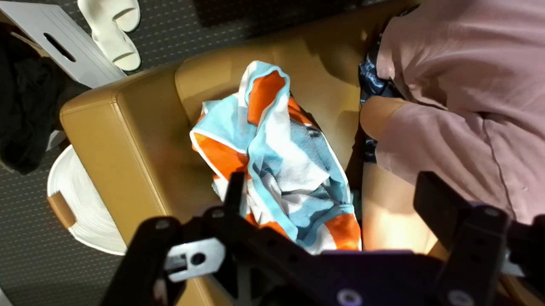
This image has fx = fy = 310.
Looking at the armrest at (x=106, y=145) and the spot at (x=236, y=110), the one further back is the spot at (x=236, y=110).
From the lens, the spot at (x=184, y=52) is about 110.7 cm away.
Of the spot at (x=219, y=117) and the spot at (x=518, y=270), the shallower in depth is the spot at (x=518, y=270).
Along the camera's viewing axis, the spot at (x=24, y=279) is 147.2 cm out.
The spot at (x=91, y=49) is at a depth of 103.6 cm.
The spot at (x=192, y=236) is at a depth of 11.2 cm.
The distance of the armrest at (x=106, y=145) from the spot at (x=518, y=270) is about 51.5 cm.
